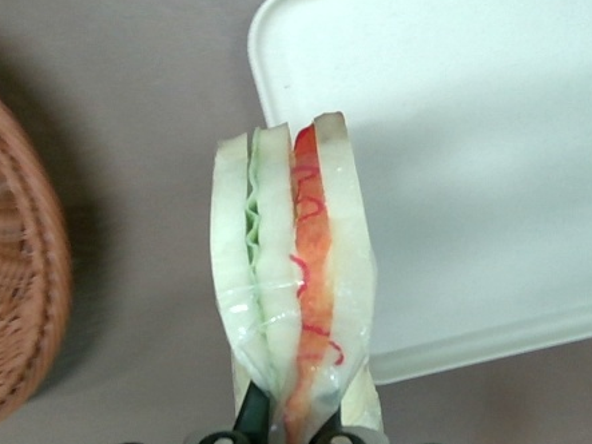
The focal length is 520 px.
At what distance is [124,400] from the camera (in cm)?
38.9

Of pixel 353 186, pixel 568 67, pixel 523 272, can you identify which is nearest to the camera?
pixel 353 186

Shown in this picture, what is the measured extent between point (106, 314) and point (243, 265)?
0.787ft

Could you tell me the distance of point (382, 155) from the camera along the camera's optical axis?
0.33m

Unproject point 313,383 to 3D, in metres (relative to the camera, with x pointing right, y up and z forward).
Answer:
(0.005, -0.044, 0.139)

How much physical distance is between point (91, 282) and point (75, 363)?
6.6 cm

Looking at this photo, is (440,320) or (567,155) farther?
(440,320)

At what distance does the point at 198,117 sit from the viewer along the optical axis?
32.3 cm

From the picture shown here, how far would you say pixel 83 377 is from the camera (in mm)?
383

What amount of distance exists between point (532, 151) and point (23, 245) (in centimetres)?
32.8

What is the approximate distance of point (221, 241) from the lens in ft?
0.56

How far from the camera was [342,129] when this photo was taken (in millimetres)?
184

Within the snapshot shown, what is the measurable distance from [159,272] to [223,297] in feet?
0.69

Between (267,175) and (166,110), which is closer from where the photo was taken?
(267,175)

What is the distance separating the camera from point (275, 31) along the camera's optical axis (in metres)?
0.30

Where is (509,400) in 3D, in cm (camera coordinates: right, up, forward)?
(16.4, -13.7, 38.1)

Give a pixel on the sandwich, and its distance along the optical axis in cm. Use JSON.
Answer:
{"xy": [293, 257], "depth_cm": 15.7}

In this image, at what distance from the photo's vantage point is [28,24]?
1.016 feet
